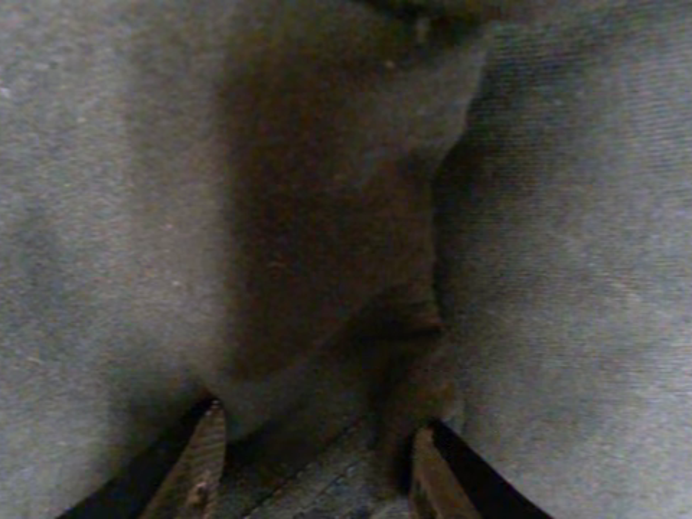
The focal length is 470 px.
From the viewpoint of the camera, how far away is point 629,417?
0.089m

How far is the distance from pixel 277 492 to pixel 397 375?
3.5 cm

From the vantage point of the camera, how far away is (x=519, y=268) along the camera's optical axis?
0.086 m

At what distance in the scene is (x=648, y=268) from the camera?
8.2cm

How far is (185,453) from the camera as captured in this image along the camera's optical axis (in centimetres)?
7.0

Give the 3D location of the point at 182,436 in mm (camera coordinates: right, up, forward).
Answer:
(-27, -29, 74)

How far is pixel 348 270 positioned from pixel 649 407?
0.198ft

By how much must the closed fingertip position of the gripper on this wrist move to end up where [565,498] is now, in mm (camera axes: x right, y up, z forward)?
(51, -14, 1)

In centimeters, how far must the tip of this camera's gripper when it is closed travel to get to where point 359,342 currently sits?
2.1

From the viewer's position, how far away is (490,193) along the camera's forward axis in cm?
8.6

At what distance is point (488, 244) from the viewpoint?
87 millimetres

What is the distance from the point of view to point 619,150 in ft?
0.259

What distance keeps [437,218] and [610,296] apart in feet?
0.107

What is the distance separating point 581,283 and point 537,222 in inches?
0.52

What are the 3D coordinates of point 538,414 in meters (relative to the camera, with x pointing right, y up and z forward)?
(0.037, -0.030, 0.091)

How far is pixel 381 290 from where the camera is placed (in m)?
0.088

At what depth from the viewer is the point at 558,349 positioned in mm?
87

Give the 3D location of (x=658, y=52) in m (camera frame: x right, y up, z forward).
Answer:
(0.048, 0.032, 0.075)

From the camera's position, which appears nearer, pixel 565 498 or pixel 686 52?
pixel 686 52

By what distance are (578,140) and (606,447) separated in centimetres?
5.8

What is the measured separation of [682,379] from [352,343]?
59 mm
